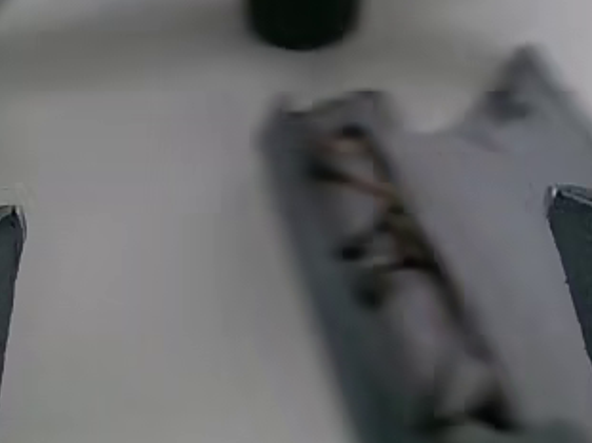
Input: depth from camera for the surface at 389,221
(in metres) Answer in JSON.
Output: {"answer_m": 0.267}
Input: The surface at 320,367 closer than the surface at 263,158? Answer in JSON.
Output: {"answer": true}
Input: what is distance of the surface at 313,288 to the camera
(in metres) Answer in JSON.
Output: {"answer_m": 0.272}
